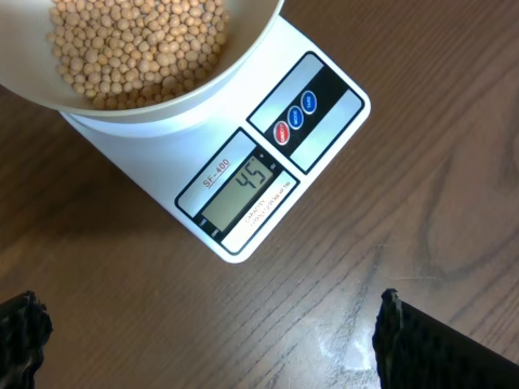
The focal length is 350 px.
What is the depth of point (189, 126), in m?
0.23
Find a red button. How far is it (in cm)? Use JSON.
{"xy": [282, 134], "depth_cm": 24.2}
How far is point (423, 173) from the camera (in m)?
0.26
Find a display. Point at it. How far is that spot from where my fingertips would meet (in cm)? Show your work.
Where the fingertips would meet: pixel (212, 319), depth ≈ 9.5 cm
Display: pixel (251, 178), depth ≈ 23.8 cm
Ahead = object depth − fingertip depth = 23.8 − 9.5 = 14.3 cm
Right of the fingertips ≈ 2.5 cm
Down from the fingertips ≈ -4.5 cm
Total distance = √(ahead² + right² + down²) = √(14.3² + 2.5² + (-4.5)²) = 15.2 cm
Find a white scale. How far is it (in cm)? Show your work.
Pixel: (227, 172)
Opposite edges: (148, 192), (295, 28)
Size in pixels = √((295 − 148)² + (192 − 28)²) = 220 px
True size ≈ 15.4 cm
Distance from the camera = focal length × true size ÷ size in pixels = 350 × 15.4 ÷ 220 = 24.5 cm
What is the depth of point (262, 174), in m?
0.24
